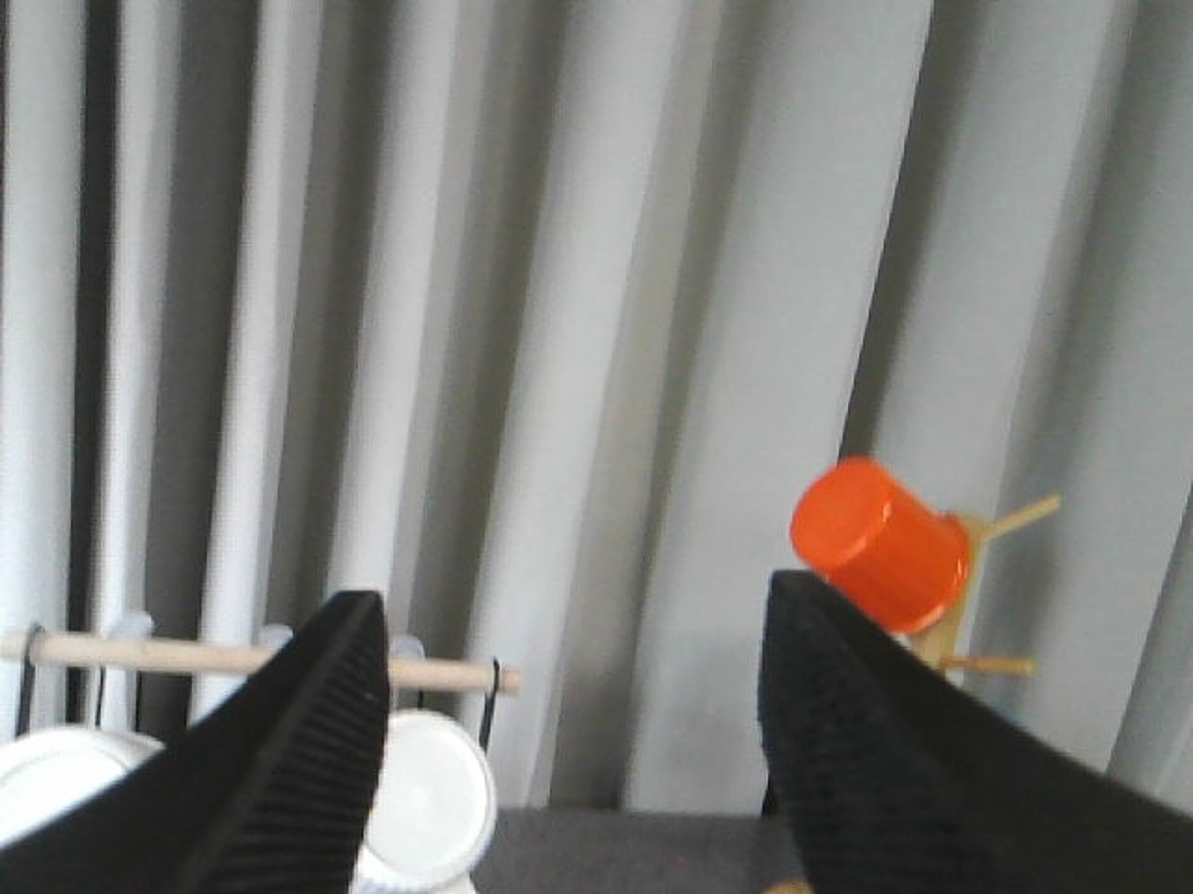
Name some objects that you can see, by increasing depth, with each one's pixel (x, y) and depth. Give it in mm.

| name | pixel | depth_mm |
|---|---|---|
| white cup | [43, 773] | 370 |
| white cup | [433, 816] | 407 |
| wooden dowel | [168, 656] | 438 |
| orange cup | [858, 528] | 468 |
| wooden dowel | [1020, 518] | 517 |
| wooden dowel | [934, 643] | 522 |

